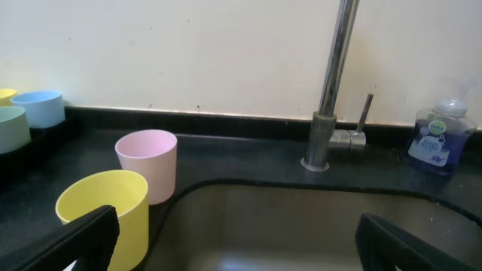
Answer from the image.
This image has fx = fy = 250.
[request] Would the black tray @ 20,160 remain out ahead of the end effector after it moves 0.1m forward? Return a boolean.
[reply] true
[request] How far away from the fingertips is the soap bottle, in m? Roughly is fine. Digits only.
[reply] 0.43
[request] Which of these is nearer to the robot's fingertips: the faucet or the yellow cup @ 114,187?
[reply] yellow cup
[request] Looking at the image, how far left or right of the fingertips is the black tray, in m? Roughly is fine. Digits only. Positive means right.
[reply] -0.34
